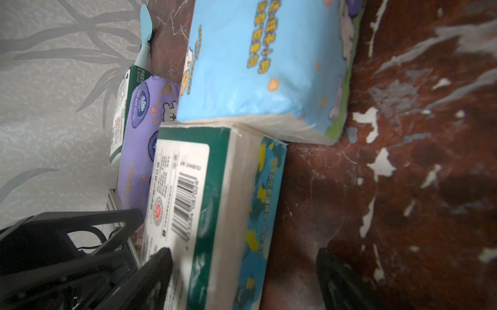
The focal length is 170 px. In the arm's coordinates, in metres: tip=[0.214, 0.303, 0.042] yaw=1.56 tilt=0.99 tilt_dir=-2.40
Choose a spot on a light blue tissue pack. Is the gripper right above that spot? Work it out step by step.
Light blue tissue pack: at (268, 62)
Where the gripper would land: (243, 255)
Gap right in the picture ≈ 0.040 m
Gap up in the picture ≈ 0.075 m
Picture right, in the arm's axes = (cos(yaw), sin(yaw)) = (cos(1.56), sin(1.56)) = (0.011, 1.000)
Picture up, in the arm's axes = (-sin(yaw), cos(yaw)) = (-1.000, 0.011)
Move = gap right · picture right + gap up · picture up = 0.040 · (0.011, 1.000) + 0.075 · (-1.000, 0.011) = (-0.075, 0.041) m
Target = tip + move = (0.214, 0.303) + (-0.075, 0.041) = (0.139, 0.344) m
Distance to move = √((-0.075)² + 0.041²) = 0.085 m
Lined up (within 0.02 m)? 0.085 ≥ 0.02, so no
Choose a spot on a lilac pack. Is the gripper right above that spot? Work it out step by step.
Lilac pack: at (154, 97)
Where the gripper would land: (243, 255)
Gap right in the picture ≈ -0.090 m
Gap up in the picture ≈ 0.112 m
Picture right, in the arm's axes = (cos(yaw), sin(yaw)) = (cos(1.56), sin(1.56)) = (0.011, 1.000)
Picture up, in the arm's axes = (-sin(yaw), cos(yaw)) = (-1.000, 0.011)
Move = gap right · picture right + gap up · picture up = -0.090 · (0.011, 1.000) + 0.112 · (-1.000, 0.011) = (-0.113, -0.089) m
Target = tip + move = (0.214, 0.303) + (-0.113, -0.089) = (0.101, 0.214) m
Distance to move = √((-0.113)² + (-0.089)²) = 0.144 m
Lined up (within 0.02 m)? 0.144 ≥ 0.02, so no
